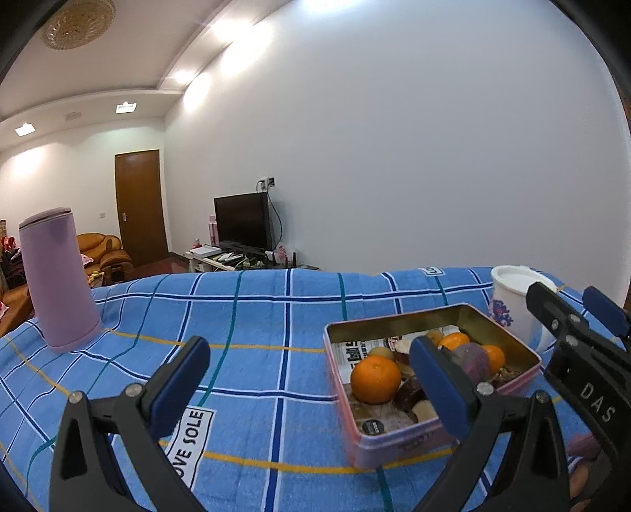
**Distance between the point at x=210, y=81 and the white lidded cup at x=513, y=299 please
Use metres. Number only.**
3.3

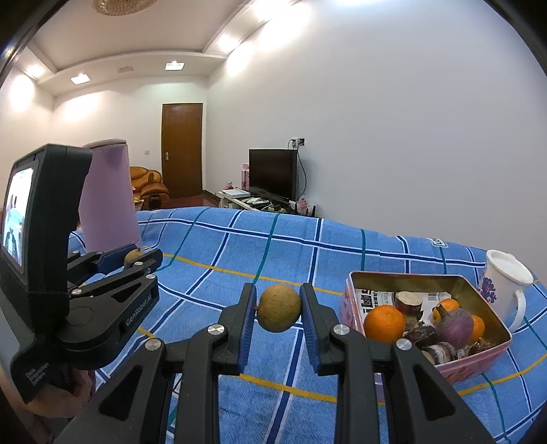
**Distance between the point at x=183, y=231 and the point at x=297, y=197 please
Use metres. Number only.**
1.6

